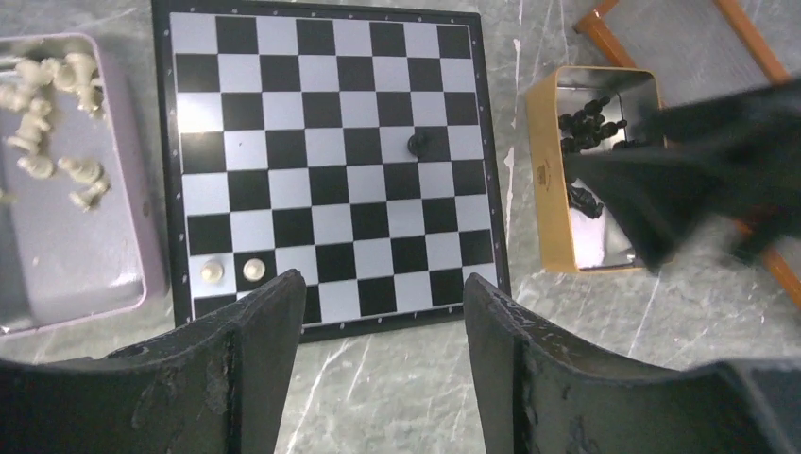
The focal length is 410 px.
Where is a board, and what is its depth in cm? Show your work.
Pixel: (304, 87)
Edges: (166, 175), (494, 152)
Size in the image = √((494 - 166)² + (175 - 152)²) = 329 px
Actual size ≈ 27.8 cm
Depth = focal length × actual size / size in the image = 410 × 27.8 / 329 = 34.6 cm
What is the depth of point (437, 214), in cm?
36.3
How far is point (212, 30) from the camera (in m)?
0.325
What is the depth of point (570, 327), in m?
0.409
